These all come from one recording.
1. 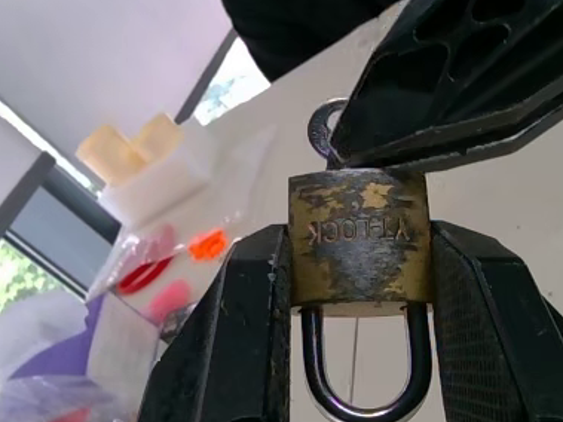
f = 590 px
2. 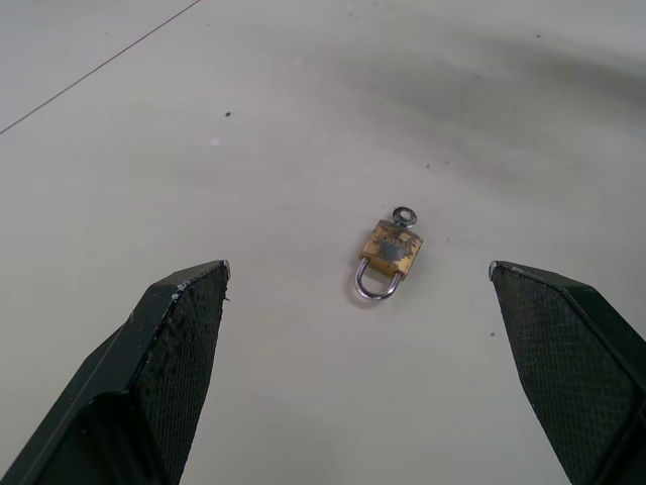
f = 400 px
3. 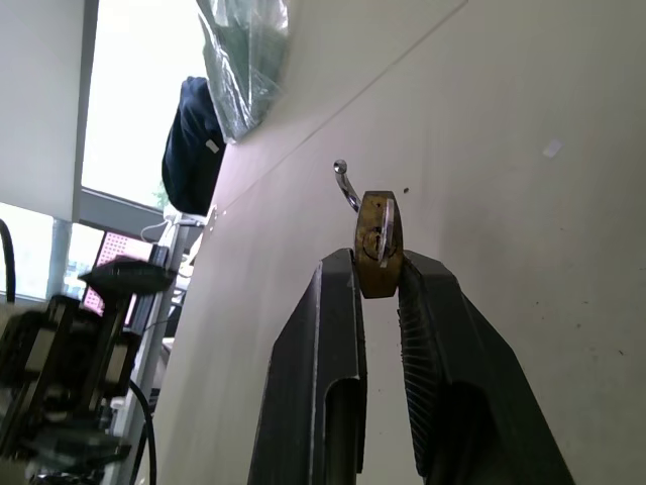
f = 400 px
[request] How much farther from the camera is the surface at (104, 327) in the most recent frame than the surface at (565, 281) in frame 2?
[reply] 13.6 centimeters.
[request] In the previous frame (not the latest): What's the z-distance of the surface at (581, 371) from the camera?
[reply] About 6.7 centimeters.
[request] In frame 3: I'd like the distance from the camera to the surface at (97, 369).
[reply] About 21.3 centimeters.
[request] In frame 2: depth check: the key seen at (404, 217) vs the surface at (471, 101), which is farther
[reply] The surface at (471, 101).
